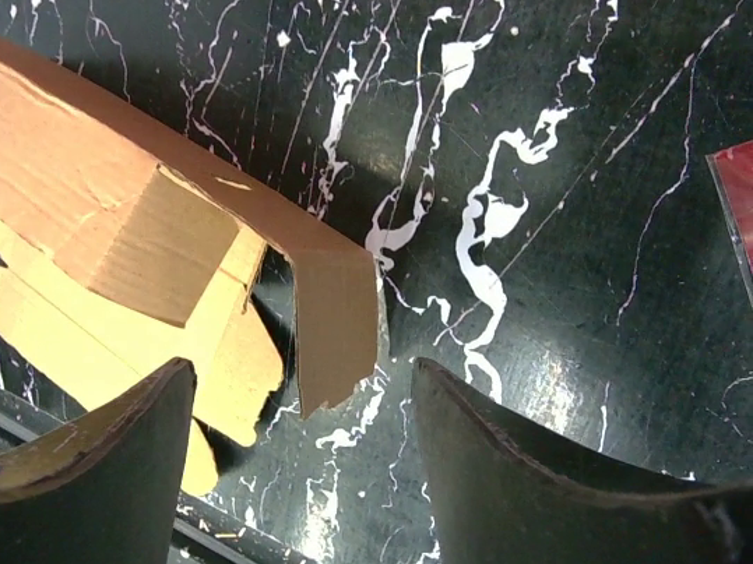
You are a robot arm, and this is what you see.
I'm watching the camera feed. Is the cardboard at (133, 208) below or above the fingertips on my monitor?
The cardboard at (133, 208) appears above the fingertips in the shot.
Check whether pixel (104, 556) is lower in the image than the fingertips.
Yes.
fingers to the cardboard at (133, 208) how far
My estimate: 81 mm.
